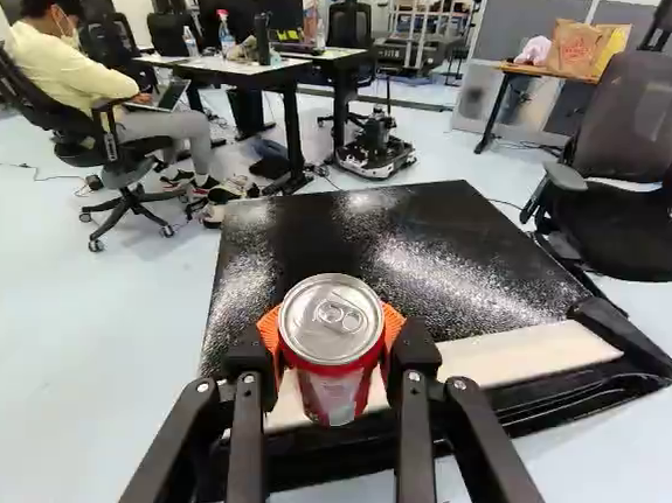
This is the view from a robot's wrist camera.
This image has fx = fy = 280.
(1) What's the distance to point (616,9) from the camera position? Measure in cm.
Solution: 213.3 cm
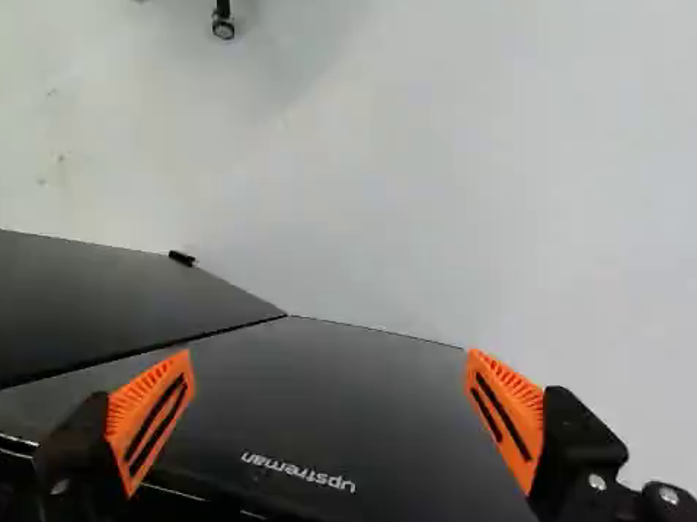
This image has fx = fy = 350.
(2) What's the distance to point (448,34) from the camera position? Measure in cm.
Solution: 98.3 cm
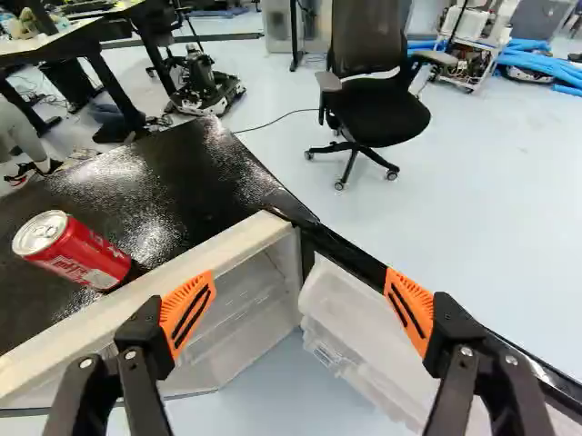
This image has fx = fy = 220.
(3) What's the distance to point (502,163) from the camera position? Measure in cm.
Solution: 158.3 cm
